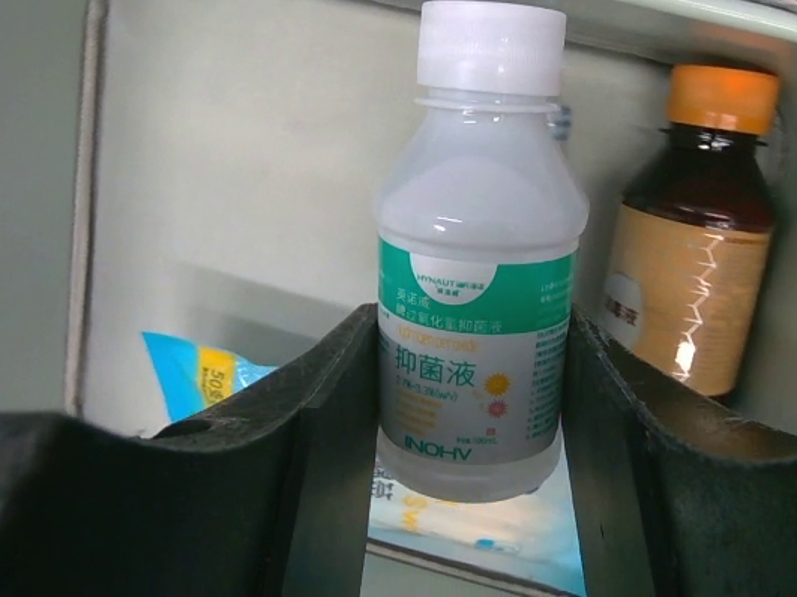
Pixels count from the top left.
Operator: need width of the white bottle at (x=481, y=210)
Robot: Close to 3.8 cm.
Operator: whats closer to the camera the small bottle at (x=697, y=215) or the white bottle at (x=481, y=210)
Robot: Pretty sure it's the white bottle.
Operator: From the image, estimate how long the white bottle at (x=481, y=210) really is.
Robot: Probably 9.5 cm.
